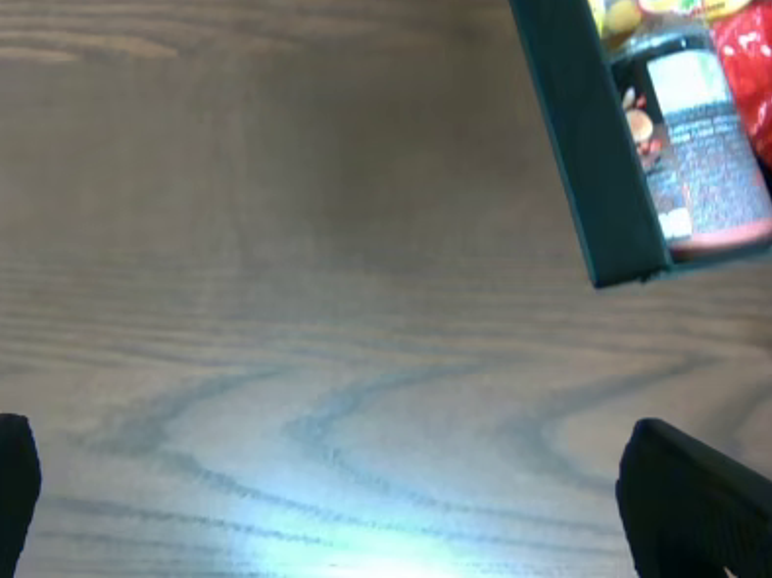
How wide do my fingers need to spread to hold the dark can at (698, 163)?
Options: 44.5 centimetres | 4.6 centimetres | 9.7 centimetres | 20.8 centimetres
4.6 centimetres
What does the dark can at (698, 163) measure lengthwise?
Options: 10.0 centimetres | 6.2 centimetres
10.0 centimetres
